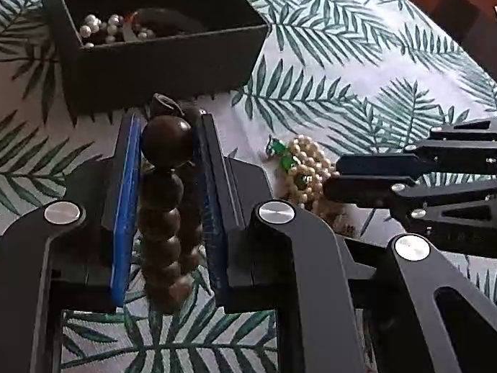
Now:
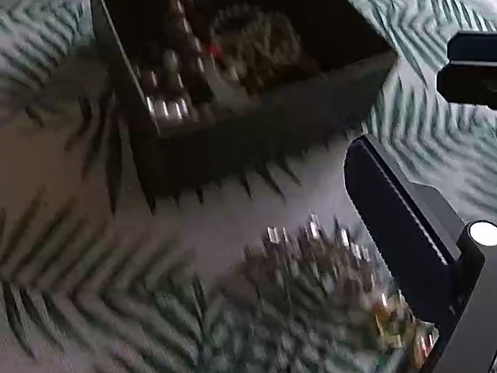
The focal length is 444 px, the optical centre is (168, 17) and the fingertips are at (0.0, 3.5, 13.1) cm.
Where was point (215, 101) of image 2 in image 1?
[125, 41]
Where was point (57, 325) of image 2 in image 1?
out of view
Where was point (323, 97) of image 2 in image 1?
[207, 50]
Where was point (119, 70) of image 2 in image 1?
[57, 22]
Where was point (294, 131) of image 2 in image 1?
[185, 78]
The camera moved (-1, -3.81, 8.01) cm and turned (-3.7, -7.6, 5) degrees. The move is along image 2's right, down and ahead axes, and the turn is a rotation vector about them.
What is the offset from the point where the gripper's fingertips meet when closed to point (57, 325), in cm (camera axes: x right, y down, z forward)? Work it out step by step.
Match in image 1: out of view, so can't triangulate
Depth ≈ 14.4 cm
Right of the camera ≈ -4.5 cm
Down from the camera ≈ 12.5 cm
From the fingertips = (right, down, depth) − fingertips = (-4.5, 12.5, 14.4) − (0.0, 3.5, 13.1) = (-4.5, 9.0, 1.3) cm
Is that point where the fingertips would close? no
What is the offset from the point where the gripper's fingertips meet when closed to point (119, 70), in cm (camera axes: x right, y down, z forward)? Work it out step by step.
Match in image 1: (57, 22)
Lens distortion: small
Corrected for the turn = (57, 22) rotated by (3.7, 7.6, -5) degrees = (117, 0)
Disparity in y = 0 − 70 = -70 px
Pixels from centre = 0 − 17 = -17 px
Depth = (focal length × move down − pixels from centre × move ahead) / disparity = (444 × (-3.81) − (-17) × 8.01) / (-70) = (-1691.64 − (-136.17)) / (-70) = -1555.47 / (-70) = 22.2 cm
Right of the camera = (x − centre x) × depth / focal length = (119 − 168) × 22.2 / 444 = -2.4 cm
Down from the camera = (y − centre y) × depth / focal length = (70 − 17) × 22.2 / 444 = 2.6 cm
From the fingertips = (right, down, depth) − fingertips = (-2.4, 2.6, 22.2) − (0.0, 3.5, 13.1) = (-2.4, -0.9, 9.1) cm
Is that point where the fingertips would close? no
